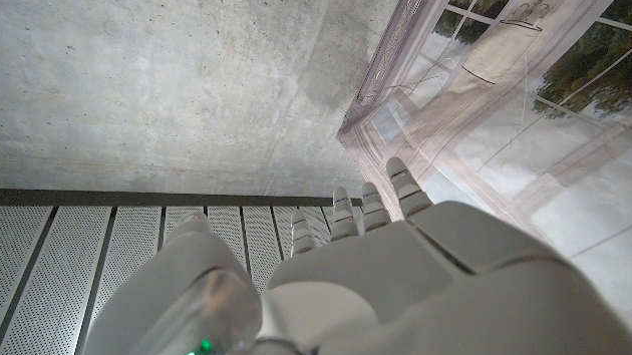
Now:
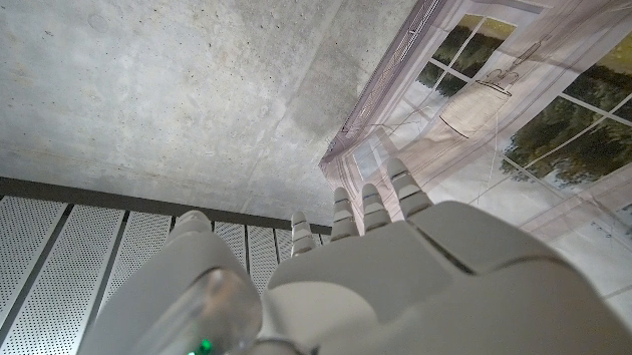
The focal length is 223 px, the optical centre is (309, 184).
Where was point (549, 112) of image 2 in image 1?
[585, 41]
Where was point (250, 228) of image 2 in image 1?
[275, 208]
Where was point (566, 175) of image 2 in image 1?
[606, 105]
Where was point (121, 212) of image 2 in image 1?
[159, 208]
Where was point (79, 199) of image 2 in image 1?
[120, 201]
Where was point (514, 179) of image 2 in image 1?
[548, 117]
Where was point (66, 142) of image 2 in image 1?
[101, 150]
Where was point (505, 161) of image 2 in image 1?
[537, 101]
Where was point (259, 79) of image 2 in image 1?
[269, 59]
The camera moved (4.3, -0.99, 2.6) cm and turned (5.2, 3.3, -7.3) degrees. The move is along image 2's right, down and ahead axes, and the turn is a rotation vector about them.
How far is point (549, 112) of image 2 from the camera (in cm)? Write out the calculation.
In image 1: (585, 41)
Lens distortion: small, but non-square pixels can throw off triangulation
Estimated depth ≈ 41.8 cm
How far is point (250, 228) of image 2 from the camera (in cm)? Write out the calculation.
In image 1: (275, 208)
Lens distortion: small
Corrected for the turn = (275, 208) rotated by (-5.2, -3.3, 7.3) degrees = (257, 224)
Disparity in x = 257 − 250 = 7 px, too small to triangulate
Estimated depth ≈ 135.6 cm
